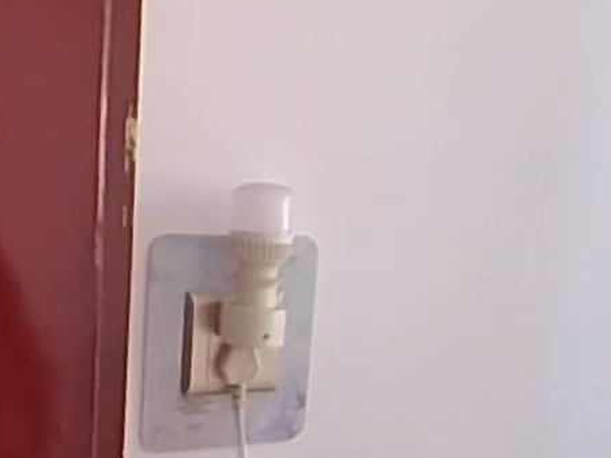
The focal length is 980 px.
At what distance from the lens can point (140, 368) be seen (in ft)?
2.497

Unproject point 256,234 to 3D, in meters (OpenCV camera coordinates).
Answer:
(-0.038, 0.004, 0.739)

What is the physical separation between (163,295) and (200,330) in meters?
0.042

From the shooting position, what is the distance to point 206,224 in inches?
30.64

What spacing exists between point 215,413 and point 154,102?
0.251 m

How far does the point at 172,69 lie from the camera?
2.491 ft

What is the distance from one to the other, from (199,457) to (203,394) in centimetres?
5.1

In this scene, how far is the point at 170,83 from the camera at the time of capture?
76.2 centimetres

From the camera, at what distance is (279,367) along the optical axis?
0.817 m

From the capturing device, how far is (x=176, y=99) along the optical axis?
76.6 centimetres

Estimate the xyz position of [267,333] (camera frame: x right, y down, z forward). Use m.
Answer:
(-0.030, 0.079, 0.737)

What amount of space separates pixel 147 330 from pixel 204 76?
0.666 ft

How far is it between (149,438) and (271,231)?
0.192 metres

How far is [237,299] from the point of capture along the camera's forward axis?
0.751 metres

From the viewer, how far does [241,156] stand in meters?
0.760

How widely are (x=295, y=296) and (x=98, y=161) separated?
584mm

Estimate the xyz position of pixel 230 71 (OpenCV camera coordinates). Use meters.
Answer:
(-0.059, -0.122, 0.767)

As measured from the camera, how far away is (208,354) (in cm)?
77.4
